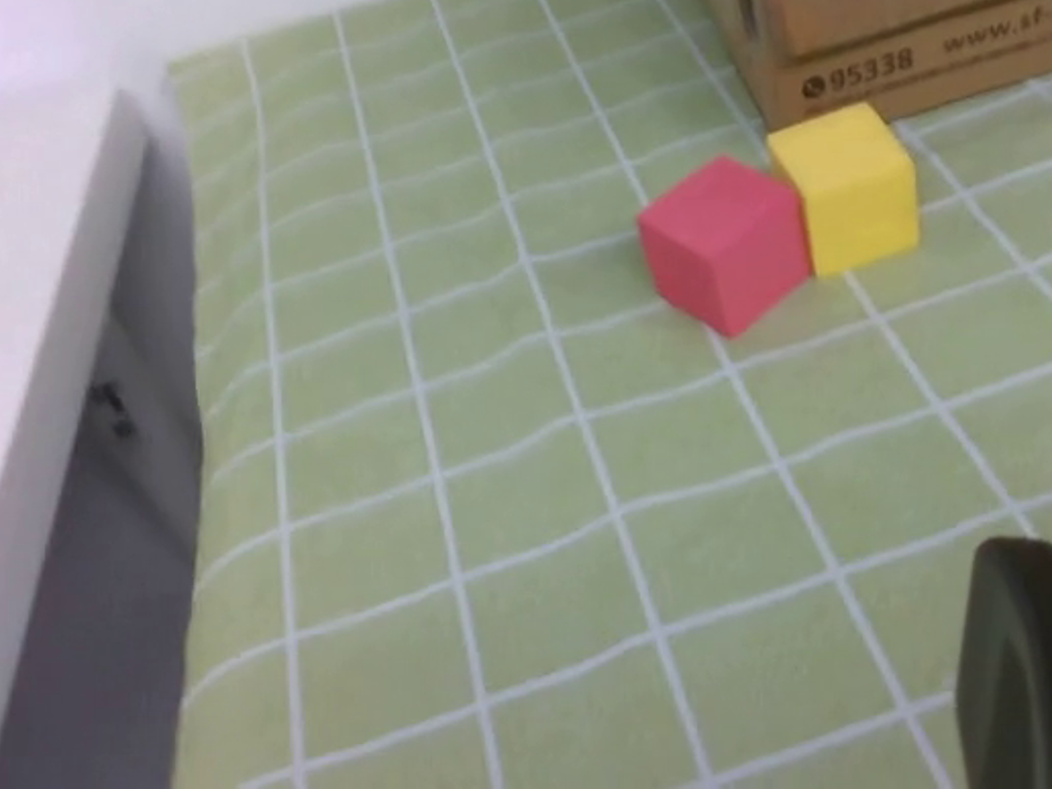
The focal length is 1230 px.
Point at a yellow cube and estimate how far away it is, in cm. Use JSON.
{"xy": [843, 158], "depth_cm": 38.2}
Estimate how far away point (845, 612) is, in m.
0.308
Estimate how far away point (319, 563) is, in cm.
36.1
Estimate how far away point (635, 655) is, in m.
0.313
